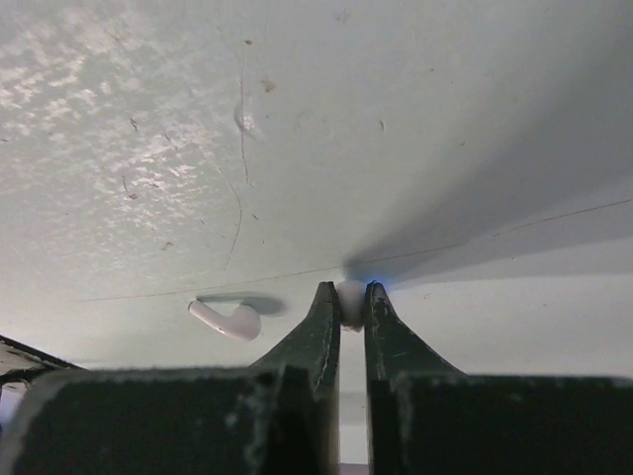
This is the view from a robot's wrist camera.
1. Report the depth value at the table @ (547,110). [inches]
3.3 inches
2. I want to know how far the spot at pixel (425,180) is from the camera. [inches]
4.2 inches
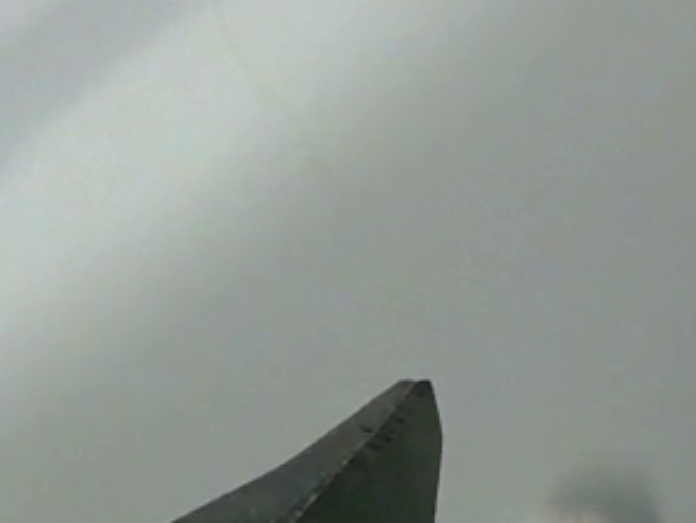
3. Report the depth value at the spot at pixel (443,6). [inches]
20.6 inches
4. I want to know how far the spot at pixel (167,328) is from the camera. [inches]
21.2 inches
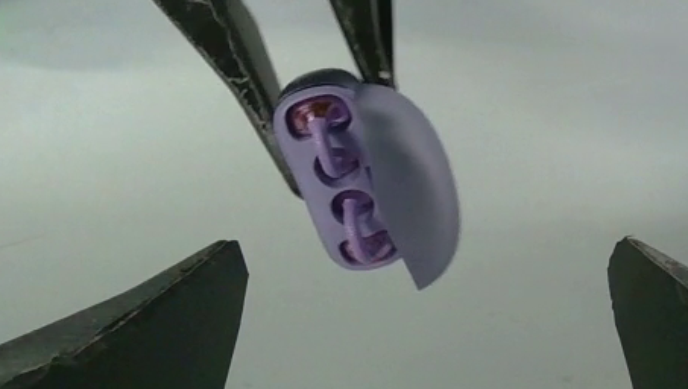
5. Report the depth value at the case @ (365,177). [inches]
7.1 inches
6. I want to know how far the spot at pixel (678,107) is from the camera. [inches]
22.9 inches
